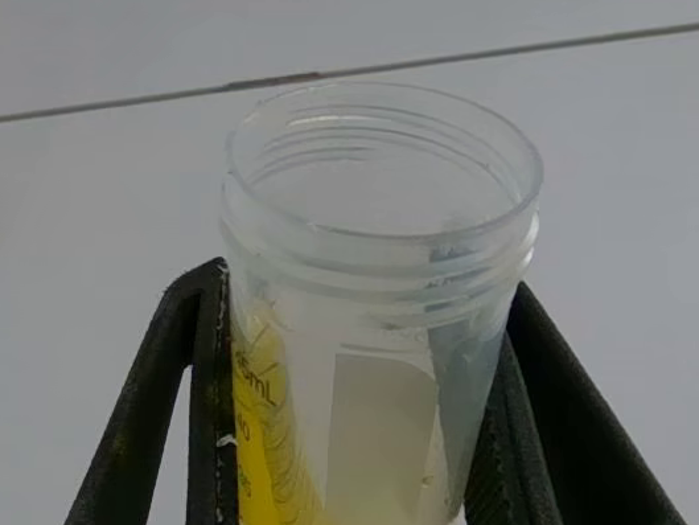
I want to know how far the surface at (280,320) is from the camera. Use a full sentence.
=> The camera is separated from the surface at (280,320) by 9.4 cm.
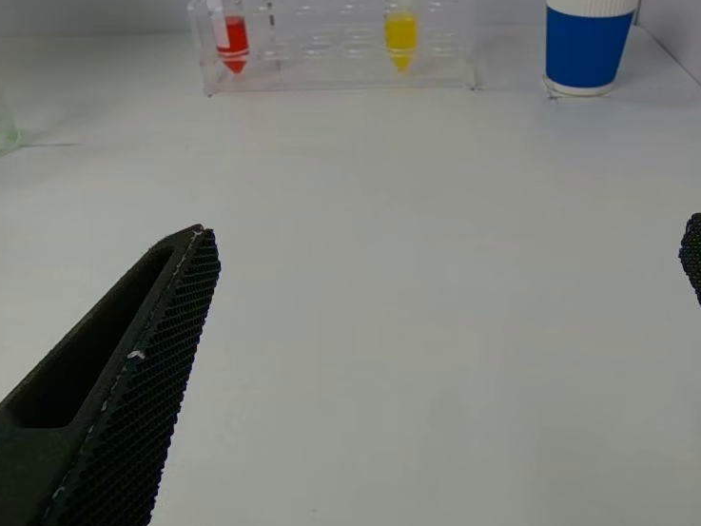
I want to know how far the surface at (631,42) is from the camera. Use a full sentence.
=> The camera is separated from the surface at (631,42) by 60.5 cm.
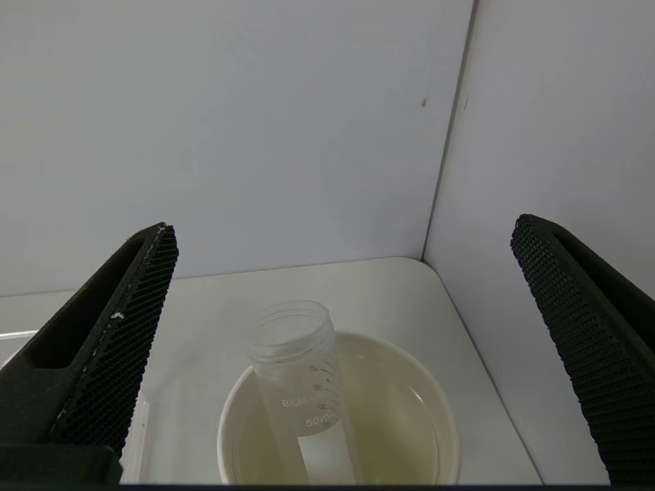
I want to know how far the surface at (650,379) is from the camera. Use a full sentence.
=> The camera is separated from the surface at (650,379) by 7.5 cm.
